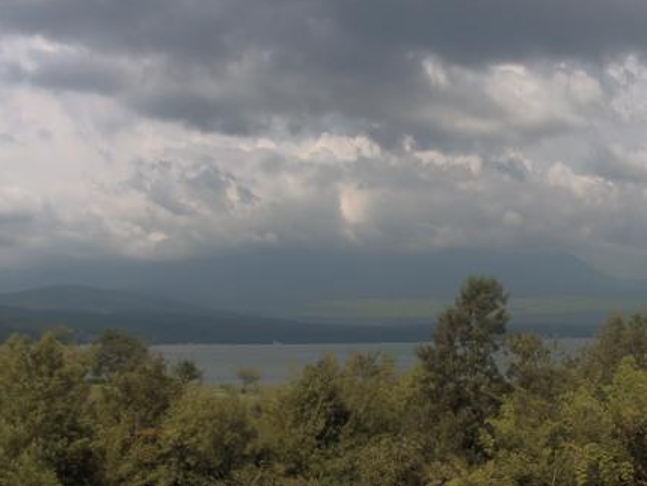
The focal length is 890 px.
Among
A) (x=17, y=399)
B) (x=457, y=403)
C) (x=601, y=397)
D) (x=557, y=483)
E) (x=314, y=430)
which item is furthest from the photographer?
(x=457, y=403)

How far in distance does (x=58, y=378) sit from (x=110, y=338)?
1741 inches

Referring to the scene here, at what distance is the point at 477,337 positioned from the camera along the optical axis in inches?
1704

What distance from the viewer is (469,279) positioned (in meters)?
44.8

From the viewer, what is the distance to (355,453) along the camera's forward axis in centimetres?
2818

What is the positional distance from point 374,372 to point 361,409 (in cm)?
1290

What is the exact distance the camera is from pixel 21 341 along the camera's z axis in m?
38.7

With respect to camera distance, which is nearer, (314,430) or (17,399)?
(17,399)

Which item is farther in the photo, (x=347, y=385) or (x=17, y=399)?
(x=347, y=385)

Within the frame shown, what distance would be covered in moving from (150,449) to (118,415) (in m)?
5.39

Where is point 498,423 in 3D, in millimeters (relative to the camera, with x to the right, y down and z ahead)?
(3157, 3251, 16323)

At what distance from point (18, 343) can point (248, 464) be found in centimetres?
1640

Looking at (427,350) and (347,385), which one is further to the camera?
(427,350)

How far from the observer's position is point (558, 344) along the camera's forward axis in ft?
148

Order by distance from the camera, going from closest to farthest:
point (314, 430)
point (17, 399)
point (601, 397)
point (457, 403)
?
point (601, 397) < point (17, 399) < point (314, 430) < point (457, 403)

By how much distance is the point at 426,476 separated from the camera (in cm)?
1371

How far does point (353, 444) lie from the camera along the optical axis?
30.9 m

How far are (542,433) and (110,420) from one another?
60.7 ft

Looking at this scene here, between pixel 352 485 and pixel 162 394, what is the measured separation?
54.3 ft

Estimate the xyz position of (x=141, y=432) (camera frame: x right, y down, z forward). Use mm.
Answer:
(-5972, 6188, 29386)

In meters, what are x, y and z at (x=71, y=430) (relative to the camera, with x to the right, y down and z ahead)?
(-5.83, 4.34, 20.76)

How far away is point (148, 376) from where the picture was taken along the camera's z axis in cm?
3495

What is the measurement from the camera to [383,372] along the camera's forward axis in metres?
47.3
